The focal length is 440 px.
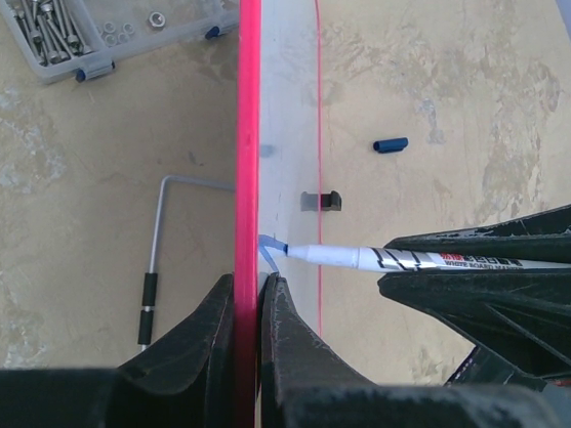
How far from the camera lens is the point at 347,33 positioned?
466 mm

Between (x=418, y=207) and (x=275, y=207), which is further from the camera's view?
(x=418, y=207)

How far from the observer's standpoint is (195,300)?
0.372 meters

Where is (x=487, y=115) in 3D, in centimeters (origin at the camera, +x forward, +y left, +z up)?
(57.3, -26.1, 12.8)

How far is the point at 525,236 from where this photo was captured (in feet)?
0.533

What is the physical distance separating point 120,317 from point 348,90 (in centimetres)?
31.2

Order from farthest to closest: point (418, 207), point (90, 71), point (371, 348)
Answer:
point (418, 207), point (371, 348), point (90, 71)

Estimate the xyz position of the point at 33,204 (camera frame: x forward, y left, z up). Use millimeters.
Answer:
(316, 185, 7)

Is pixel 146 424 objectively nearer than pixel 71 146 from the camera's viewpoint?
Yes

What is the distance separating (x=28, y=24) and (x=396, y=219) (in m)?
0.383

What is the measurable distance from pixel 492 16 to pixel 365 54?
238mm

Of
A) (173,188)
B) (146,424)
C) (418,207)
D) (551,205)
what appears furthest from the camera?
(551,205)

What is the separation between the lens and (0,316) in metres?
0.302

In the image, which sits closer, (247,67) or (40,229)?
(247,67)

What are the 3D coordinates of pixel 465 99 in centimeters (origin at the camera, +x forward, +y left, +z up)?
(55.4, -22.6, 14.3)

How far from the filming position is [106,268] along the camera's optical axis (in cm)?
33.8

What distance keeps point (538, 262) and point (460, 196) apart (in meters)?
0.399

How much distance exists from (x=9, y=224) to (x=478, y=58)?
21.92 inches

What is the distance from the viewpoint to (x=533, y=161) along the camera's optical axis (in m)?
0.617

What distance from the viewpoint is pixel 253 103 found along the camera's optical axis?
0.121 meters

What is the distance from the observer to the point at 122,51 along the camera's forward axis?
0.337m

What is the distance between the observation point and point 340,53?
1.512 ft

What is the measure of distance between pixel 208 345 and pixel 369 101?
0.431m
